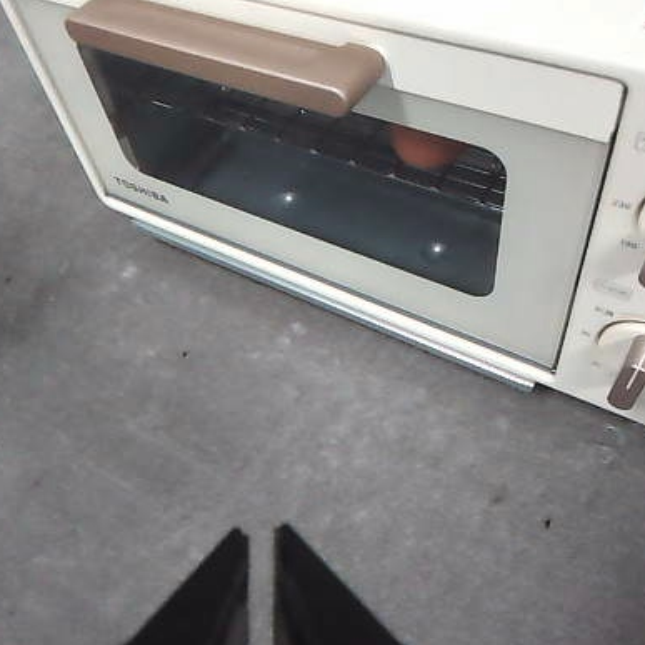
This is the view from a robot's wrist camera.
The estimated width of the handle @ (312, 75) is 2.4cm.
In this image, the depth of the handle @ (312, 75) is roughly 26.4cm.
